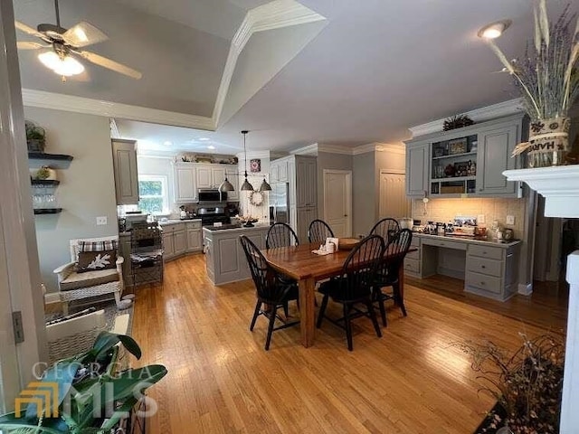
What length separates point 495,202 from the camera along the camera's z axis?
365cm

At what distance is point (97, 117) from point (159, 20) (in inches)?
71.1

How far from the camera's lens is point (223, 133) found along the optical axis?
15.0 ft

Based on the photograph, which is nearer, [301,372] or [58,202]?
[301,372]

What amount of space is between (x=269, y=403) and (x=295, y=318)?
1183mm

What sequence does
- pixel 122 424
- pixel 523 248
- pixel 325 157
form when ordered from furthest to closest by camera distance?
pixel 325 157 → pixel 523 248 → pixel 122 424

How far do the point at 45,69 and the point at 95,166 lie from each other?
1.23m

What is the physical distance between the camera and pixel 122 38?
279 centimetres

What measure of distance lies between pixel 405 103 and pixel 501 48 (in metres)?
1.16

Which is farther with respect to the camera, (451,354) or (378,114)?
(378,114)

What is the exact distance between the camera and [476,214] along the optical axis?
3857 millimetres

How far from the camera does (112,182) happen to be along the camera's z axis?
3680 millimetres

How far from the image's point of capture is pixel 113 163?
12.2 ft

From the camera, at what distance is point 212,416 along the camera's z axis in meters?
1.64

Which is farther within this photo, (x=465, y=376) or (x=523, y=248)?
(x=523, y=248)

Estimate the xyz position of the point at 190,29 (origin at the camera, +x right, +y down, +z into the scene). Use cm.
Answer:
(-111, -209, 273)

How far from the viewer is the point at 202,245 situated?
644cm

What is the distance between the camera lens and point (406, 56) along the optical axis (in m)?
2.17

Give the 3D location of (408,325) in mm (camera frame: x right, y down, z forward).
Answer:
(1297, 1188, 2670)

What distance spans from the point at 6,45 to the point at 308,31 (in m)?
1.80

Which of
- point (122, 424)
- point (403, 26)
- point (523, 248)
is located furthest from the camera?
point (523, 248)

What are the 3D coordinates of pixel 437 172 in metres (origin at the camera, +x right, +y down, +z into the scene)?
(2.45, -0.74, 4.06)

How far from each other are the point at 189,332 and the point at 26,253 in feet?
6.82
